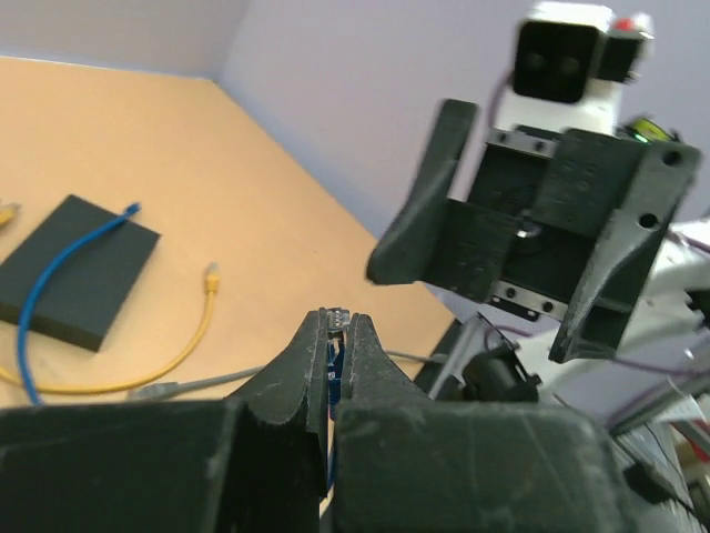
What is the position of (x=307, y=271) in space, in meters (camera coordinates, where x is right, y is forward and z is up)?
(-0.075, 0.650, 0.002)

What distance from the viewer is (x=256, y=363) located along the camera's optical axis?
1.568 ft

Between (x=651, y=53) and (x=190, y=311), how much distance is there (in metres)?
0.71

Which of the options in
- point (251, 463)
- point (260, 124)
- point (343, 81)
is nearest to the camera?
point (251, 463)

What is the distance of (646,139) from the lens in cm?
25.3

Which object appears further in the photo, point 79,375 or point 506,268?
point 79,375

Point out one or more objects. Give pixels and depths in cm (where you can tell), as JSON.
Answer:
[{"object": "yellow cable", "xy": [172, 365]}, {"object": "black box", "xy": [78, 267], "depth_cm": 39.9}]

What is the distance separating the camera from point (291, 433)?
5.8 cm

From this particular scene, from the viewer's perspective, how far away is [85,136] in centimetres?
56.1

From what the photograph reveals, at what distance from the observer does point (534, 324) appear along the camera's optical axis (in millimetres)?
822

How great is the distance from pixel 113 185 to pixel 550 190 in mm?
511

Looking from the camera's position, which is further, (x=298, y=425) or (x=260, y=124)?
(x=260, y=124)

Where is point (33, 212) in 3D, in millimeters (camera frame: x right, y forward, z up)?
(-332, 439, 62)

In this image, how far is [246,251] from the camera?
0.60 meters

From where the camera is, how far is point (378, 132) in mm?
821

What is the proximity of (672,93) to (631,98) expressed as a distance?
0.05 metres

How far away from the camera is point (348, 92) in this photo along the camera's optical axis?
2.698 ft

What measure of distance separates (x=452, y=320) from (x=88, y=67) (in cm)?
73.8
